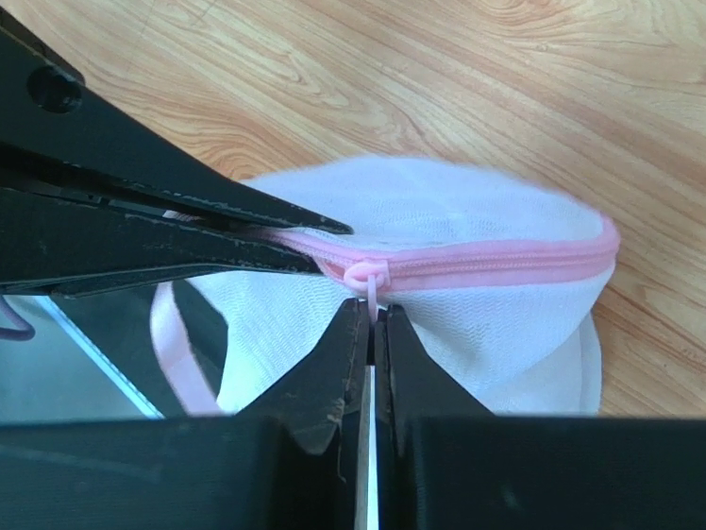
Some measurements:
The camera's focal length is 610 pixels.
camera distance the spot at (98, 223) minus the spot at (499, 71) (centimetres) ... -15.5
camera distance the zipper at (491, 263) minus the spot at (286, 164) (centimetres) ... -19.0
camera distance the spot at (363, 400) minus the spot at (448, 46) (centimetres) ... -19.3
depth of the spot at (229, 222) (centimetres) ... 14.2
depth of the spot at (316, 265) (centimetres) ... 15.0
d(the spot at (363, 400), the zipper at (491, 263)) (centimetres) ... 7.0
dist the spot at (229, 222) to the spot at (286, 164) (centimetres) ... 20.3
